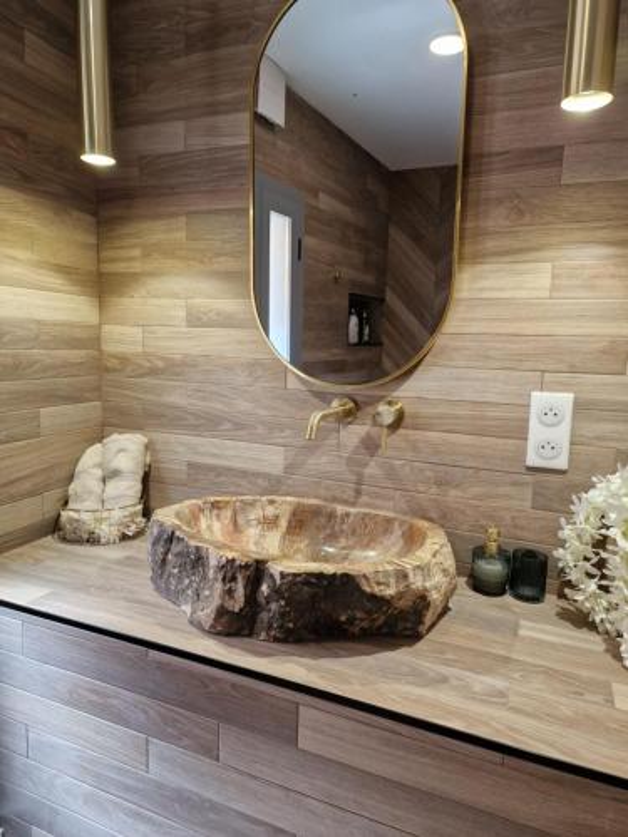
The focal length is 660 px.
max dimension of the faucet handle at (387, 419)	0.1 meters
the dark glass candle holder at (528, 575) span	0.1 meters
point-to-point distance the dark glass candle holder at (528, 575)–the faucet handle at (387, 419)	0.4 meters
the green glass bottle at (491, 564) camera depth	1.3 meters
